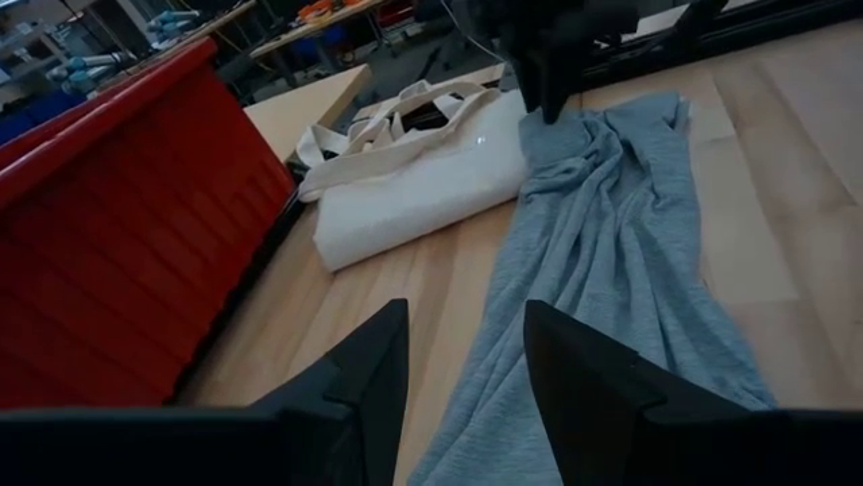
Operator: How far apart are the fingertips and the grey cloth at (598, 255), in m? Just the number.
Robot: 0.258
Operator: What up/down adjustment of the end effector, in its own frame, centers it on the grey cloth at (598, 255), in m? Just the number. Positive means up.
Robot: -0.066
